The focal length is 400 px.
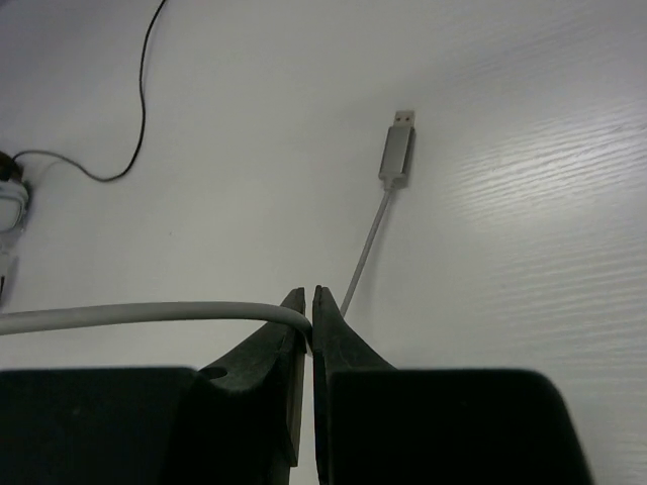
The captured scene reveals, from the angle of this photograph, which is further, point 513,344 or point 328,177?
point 328,177

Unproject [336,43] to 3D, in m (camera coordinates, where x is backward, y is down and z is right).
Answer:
(-0.293, -0.149, 0.008)

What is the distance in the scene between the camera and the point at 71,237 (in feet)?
1.354

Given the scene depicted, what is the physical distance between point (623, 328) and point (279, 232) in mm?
214

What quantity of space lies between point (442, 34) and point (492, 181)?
4.12 inches

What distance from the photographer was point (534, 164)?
224mm

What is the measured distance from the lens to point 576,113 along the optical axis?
21.7 cm

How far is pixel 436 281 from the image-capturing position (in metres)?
0.241

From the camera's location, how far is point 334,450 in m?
0.029

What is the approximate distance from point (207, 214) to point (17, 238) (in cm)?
28.5

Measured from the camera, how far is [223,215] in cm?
32.2

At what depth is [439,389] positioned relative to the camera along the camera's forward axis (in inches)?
1.26

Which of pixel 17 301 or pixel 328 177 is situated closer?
pixel 328 177

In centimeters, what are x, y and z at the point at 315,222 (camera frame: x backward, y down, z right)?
(-28.3, -1.6, -0.7)

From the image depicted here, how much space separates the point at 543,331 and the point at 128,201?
35.7cm

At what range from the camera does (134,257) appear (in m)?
0.365

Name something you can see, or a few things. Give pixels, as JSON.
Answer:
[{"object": "white cable", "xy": [153, 316]}]

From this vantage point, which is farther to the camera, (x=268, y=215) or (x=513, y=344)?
(x=268, y=215)
